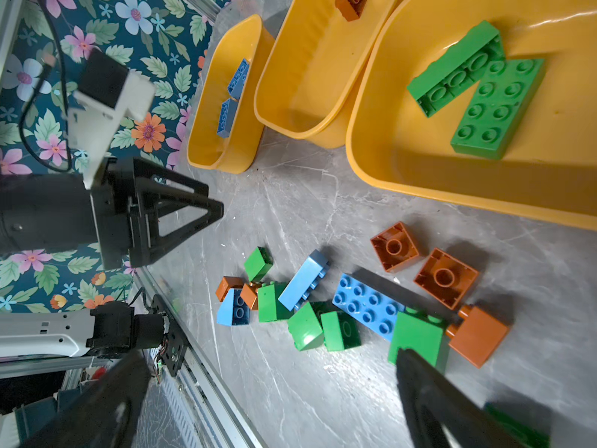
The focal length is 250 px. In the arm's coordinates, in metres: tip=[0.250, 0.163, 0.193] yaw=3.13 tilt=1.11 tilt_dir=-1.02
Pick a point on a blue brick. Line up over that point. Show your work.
Blue brick: at (361, 301)
Going straight down, the gripper lands at: (411, 343)
Offset right in the image ≈ -0.039 m
Offset up in the image ≈ 0.032 m
Image right, in the arm's axes = (cos(yaw), sin(yaw)) = (cos(3.13), sin(3.13)) = (-1.000, 0.012)
Image up, in the arm's axes = (-sin(yaw), cos(yaw)) = (-0.012, -1.000)
Move = offset right · image right + offset up · image up = -0.039 · (-1.000, 0.012) + 0.032 · (-0.012, -1.000) = (0.039, -0.032) m
New position = tip + move = (0.250, 0.163) + (0.039, -0.032) = (0.289, 0.131) m
Length of the move = √(0.039² + (-0.032)²) = 0.050 m
Lined up before the move (within 0.02 m)? 0.050 ≥ 0.02, so no
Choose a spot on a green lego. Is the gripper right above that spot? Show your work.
Green lego: at (451, 74)
Going straight down, the gripper lands at: (411, 343)
Offset right in the image ≈ 0.075 m
Offset up in the image ≈ 0.193 m
Image right, in the arm's axes = (cos(yaw), sin(yaw)) = (cos(3.13), sin(3.13)) = (-1.000, 0.012)
Image up, in the arm's axes = (-sin(yaw), cos(yaw)) = (-0.012, -1.000)
Move = offset right · image right + offset up · image up = 0.075 · (-1.000, 0.012) + 0.193 · (-0.012, -1.000) = (-0.077, -0.192) m
New position = tip + move = (0.250, 0.163) + (-0.077, -0.192) = (0.173, -0.029) m
Length of the move = √((-0.077)² + (-0.192)²) = 0.207 m
Lined up (within 0.02 m)? 0.207 ≥ 0.02, so no
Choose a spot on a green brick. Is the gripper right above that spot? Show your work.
Green brick: at (511, 79)
Going straight down, the gripper lands at: (411, 343)
Offset right in the image ≈ 0.105 m
Offset up in the image ≈ 0.166 m
Image right, in the arm's axes = (cos(yaw), sin(yaw)) = (cos(3.13), sin(3.13)) = (-1.000, 0.012)
Image up, in the arm's axes = (-sin(yaw), cos(yaw)) = (-0.012, -1.000)
Move = offset right · image right + offset up · image up = 0.105 · (-1.000, 0.012) + 0.166 · (-0.012, -1.000) = (-0.107, -0.165) m
New position = tip + move = (0.250, 0.163) + (-0.107, -0.165) = (0.143, -0.002) m
Length of the move = √((-0.107)² + (-0.165)²) = 0.197 m
Lined up (within 0.02 m)? 0.197 ≥ 0.02, so no
